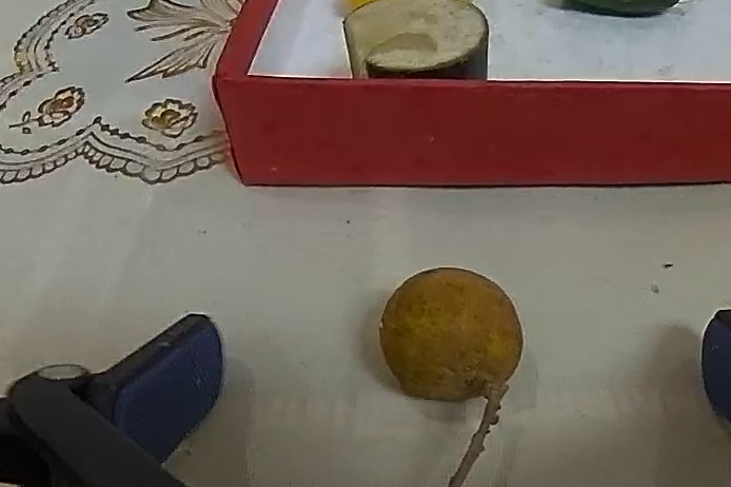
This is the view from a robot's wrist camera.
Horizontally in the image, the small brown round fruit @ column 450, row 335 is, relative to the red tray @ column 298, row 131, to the right.
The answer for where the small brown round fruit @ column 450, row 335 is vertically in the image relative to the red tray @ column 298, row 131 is down.
